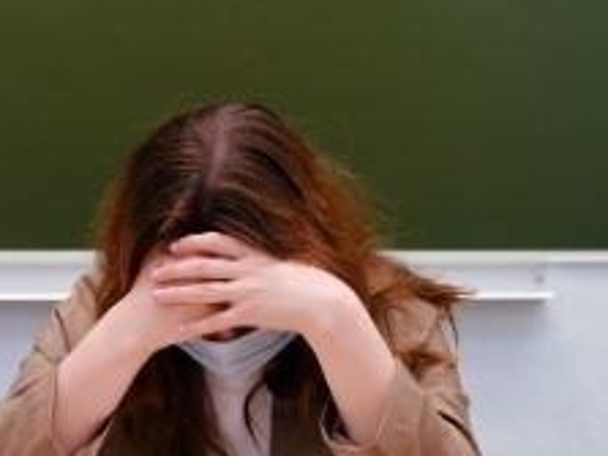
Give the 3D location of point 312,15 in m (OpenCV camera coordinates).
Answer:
(0.01, -0.37, 2.81)

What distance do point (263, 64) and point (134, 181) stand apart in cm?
113

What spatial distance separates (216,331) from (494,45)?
53.6 inches

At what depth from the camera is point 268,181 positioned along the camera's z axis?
1677 millimetres

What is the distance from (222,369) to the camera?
1777 mm

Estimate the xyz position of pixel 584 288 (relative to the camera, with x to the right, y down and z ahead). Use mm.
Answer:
(486, 104, 2886)

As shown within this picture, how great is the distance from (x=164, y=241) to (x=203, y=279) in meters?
0.09

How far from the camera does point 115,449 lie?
70.6 inches

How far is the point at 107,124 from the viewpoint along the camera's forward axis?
109 inches

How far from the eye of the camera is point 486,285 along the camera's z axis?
9.39 ft

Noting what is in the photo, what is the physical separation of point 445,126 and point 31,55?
0.73 metres

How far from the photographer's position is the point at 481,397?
9.49 ft

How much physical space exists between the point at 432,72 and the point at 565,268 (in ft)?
1.36

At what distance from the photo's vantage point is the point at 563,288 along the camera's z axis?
2.88m

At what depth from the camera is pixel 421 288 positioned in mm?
1877

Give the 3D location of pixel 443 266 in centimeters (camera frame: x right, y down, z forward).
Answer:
(24, 7, 284)

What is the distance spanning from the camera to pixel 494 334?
2.88 metres

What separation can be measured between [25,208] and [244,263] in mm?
1253
